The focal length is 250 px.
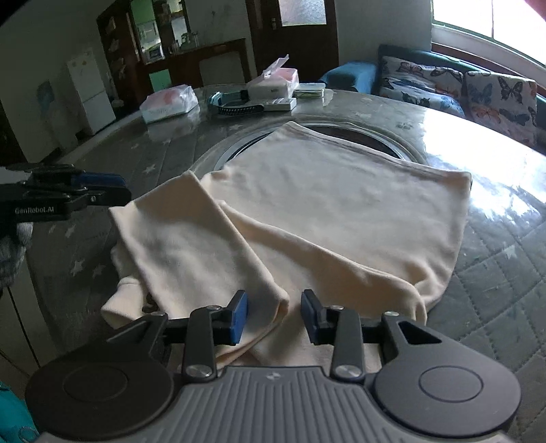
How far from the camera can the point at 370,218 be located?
8.92 inches

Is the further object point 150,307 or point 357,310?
point 150,307

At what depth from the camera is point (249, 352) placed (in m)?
0.14

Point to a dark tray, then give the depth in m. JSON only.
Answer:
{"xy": [235, 103], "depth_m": 0.487}

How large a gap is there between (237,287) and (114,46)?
489.0 centimetres

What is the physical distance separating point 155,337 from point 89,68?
4495 mm

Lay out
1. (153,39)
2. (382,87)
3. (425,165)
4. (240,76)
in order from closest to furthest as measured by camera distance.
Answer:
1. (425,165)
2. (382,87)
3. (240,76)
4. (153,39)

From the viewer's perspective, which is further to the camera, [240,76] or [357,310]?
[240,76]

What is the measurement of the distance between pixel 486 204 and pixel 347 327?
0.908 feet

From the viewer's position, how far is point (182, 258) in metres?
0.18

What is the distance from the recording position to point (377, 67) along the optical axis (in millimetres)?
1448

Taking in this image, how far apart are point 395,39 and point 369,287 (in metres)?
2.15

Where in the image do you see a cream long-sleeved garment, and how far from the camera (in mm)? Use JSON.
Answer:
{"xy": [341, 211], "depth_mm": 239}

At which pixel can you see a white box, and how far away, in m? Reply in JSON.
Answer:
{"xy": [273, 85], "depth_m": 0.452}

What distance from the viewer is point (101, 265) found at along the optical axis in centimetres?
22.9

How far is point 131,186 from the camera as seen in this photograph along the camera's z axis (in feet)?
1.09

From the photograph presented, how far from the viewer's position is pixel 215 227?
190 mm

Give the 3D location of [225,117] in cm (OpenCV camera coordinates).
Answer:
(-9.6, -23.7, 46.2)

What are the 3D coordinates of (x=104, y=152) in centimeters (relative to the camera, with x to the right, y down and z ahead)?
(-39.6, -19.7, 47.5)

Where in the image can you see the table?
(505, 272)

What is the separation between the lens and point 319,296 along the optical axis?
15.5 cm
